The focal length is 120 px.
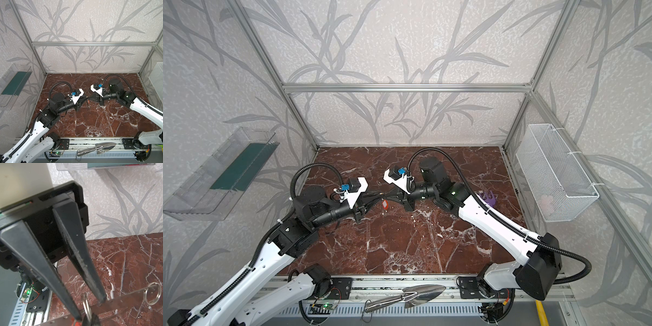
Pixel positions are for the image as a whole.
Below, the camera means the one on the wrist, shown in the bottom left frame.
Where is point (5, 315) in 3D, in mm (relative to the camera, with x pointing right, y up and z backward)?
(-269, -236, -428)

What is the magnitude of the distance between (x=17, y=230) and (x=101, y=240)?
23.15 inches

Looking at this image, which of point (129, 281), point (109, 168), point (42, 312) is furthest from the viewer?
point (109, 168)

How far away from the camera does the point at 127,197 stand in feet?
1.964

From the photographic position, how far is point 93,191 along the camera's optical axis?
587mm

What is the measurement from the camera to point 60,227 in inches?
4.48

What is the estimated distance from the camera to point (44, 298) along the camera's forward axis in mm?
444

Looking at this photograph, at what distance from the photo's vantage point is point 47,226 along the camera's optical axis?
4.50 inches

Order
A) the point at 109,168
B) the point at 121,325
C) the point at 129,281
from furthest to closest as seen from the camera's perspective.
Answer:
the point at 109,168 → the point at 129,281 → the point at 121,325

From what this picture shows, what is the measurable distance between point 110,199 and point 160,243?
0.327 metres

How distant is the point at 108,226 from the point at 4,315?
0.608 metres

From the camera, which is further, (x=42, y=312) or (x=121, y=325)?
(x=42, y=312)

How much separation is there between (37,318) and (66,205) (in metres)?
0.422

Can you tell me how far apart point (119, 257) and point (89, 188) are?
13.19 inches

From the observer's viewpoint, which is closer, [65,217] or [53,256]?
[65,217]

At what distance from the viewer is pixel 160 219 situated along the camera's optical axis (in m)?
0.659

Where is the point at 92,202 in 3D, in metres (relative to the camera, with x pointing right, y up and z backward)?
(0.059, 0.200, -0.617)

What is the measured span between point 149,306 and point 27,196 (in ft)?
1.468

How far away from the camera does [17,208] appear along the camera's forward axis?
0.107m

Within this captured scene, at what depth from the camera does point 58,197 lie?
0.372 ft

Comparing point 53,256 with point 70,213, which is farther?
point 53,256

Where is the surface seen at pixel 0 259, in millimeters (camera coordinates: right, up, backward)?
(-79, -15, -123)

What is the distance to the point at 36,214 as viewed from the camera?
0.103 m
